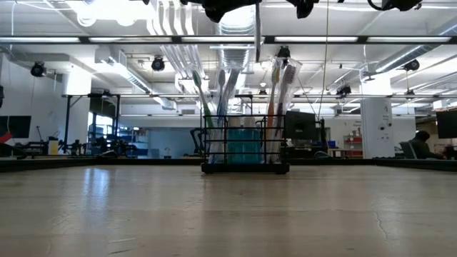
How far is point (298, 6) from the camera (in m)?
0.473
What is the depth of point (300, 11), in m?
0.445
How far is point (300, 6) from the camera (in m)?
0.472
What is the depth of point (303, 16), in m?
0.463
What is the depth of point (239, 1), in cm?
41.6
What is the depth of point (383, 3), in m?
0.371
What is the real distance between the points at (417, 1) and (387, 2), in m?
0.057
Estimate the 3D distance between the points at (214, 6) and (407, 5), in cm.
32.6
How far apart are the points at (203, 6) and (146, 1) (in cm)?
10.5
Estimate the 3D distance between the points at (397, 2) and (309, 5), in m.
0.140
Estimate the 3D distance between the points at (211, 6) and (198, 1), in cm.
3.1
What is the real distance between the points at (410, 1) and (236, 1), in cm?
28.1
